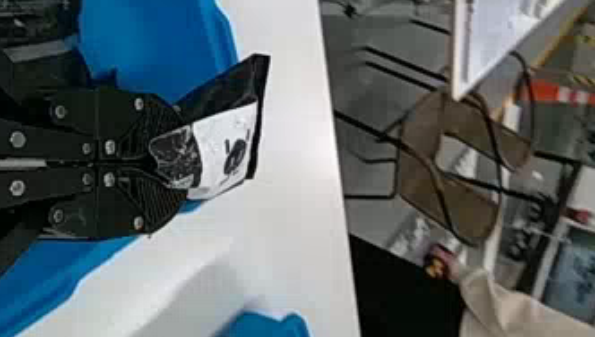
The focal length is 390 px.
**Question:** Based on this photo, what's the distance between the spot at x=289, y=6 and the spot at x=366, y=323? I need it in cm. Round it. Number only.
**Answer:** 108

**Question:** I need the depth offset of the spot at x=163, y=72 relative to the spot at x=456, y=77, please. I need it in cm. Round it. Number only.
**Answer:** -65

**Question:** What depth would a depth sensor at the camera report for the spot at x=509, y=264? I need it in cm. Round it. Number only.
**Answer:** 631

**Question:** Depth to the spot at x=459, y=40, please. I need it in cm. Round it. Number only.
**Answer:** 90

